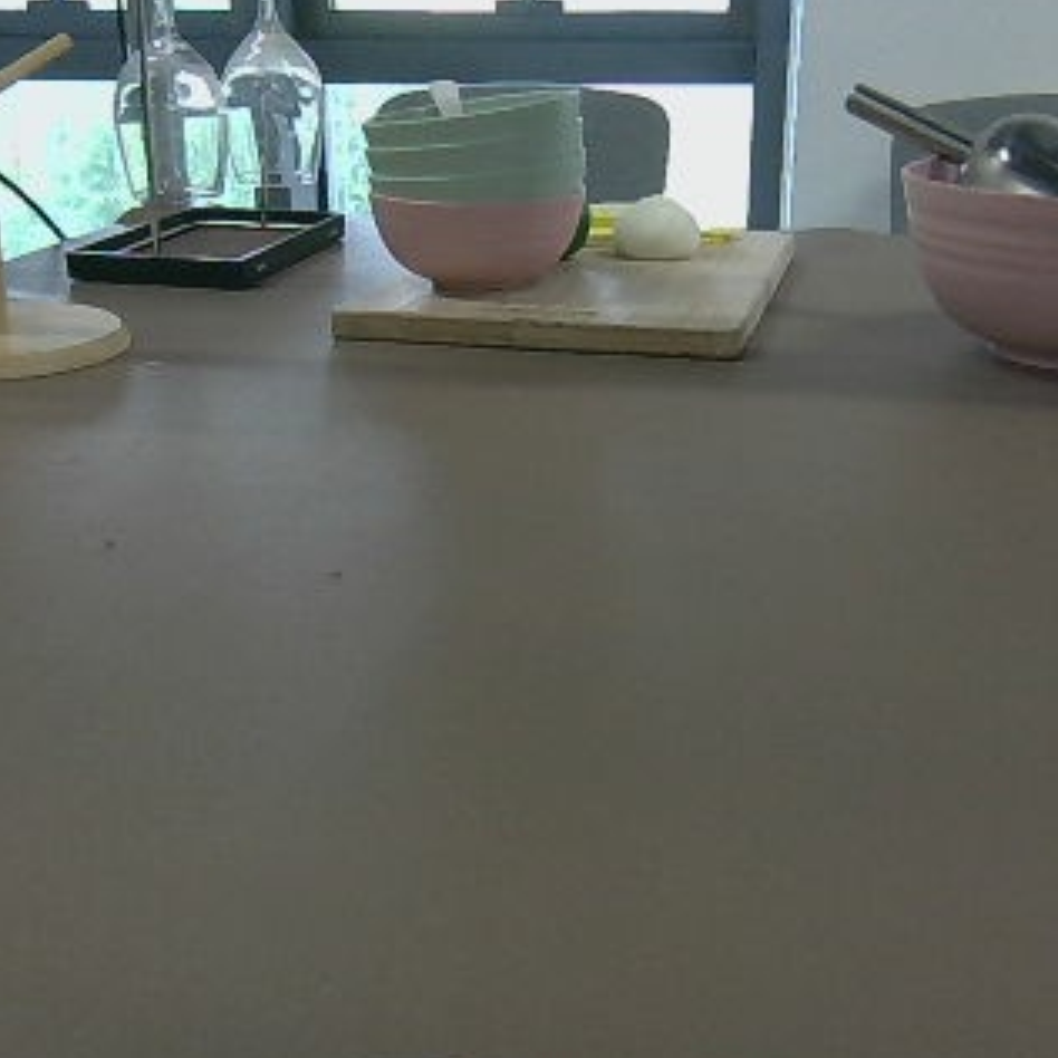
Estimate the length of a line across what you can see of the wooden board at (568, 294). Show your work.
Physical size ≈ 24.8 cm
Edges: (356, 294), (771, 294)
Size in the image = 771 - 356 = 415 px
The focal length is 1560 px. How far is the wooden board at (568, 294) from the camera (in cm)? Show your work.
Distance = focal length * physical size / size in the image = 1560 * 24.8 / 415 = 93.2 cm
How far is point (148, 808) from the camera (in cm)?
40.4
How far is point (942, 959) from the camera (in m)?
0.341
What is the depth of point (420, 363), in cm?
84.7
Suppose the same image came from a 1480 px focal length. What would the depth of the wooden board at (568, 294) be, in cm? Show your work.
Distance = focal length * physical size / size in the image = 1480 * 24.8 / 415 = 88.4 cm
